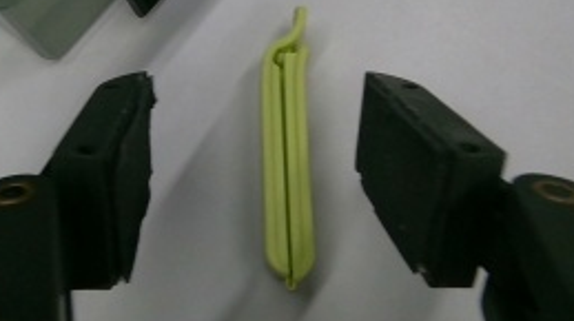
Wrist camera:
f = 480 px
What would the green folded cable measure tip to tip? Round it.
The real-world length of the green folded cable comes to approximately 6 cm.
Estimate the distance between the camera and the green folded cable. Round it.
Along the camera's viewing axis, the green folded cable is 12 cm out.
